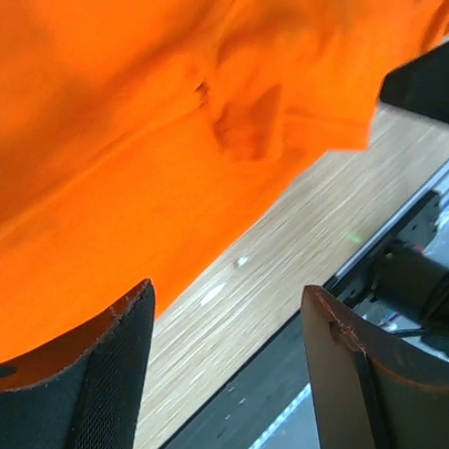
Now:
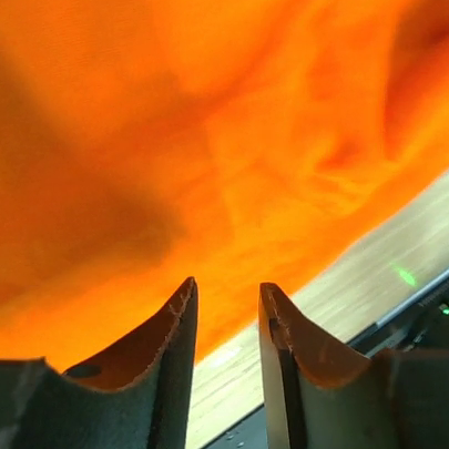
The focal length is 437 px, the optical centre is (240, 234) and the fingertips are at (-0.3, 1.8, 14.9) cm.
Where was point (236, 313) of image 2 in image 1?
[208, 241]
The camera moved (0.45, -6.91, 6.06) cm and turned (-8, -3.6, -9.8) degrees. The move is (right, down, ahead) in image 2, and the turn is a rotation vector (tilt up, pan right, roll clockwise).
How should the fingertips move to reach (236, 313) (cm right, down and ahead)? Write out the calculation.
Match in image 1: (208, 241)
Lens distortion: small
Without the rotation = (208, 241) rotated by (8, 3.6, 9.8) degrees = (240, 177)
Parallax in y = 177 - 313 = -136 px
Pixels from centre = 177 - 234 = -57 px
Depth = (focal length * move down - pixels from centre * move ahead) / parallax = (437 * (-6.91) - (-57) * 6.06) / (-136) = (-3019.67 - (-345.42)) / (-136) = -2674.25 / (-136) = 19.7 cm
Right of the camera = (x - centre x) * depth / focal length = (236 - 240) * 19.7 / 437 = -0.2 cm
Down from the camera = (y - centre y) * depth / focal length = (313 - 234) * 19.7 / 437 = 3.6 cm
From the fingertips = (right, down, depth) - fingertips = (-0.2, 3.6, 19.7) - (-0.3, 1.8, 14.9) = (0.1, 1.8, 4.8) cm
Between the fingers? no
